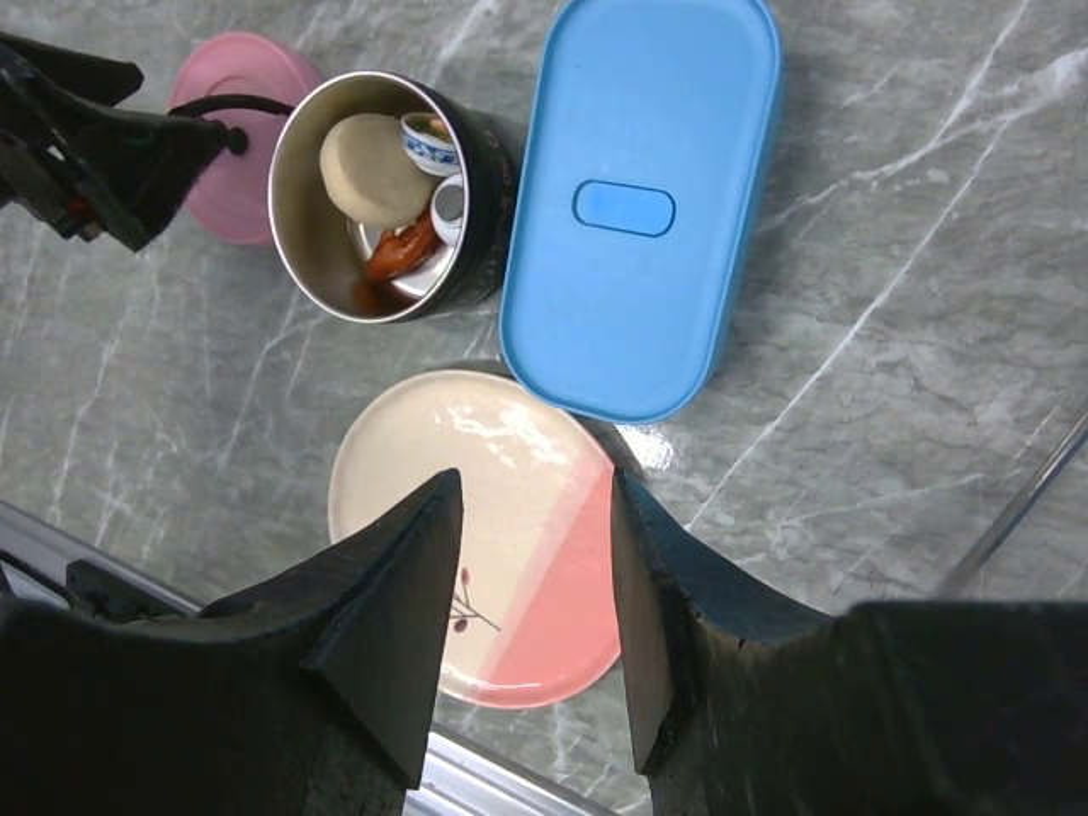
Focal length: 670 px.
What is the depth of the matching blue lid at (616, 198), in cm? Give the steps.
True size ~ 10.4 cm
Edges: (522, 182), (752, 222)
Apparent size = sqrt((752 - 522)**2 + (222 - 182)**2) = 233 px
Distance = focal length * true size / apparent size = 670 * 10.4 / 233 = 29.9 cm
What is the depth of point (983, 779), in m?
0.03
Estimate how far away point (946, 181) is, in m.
0.28
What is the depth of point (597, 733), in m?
0.40
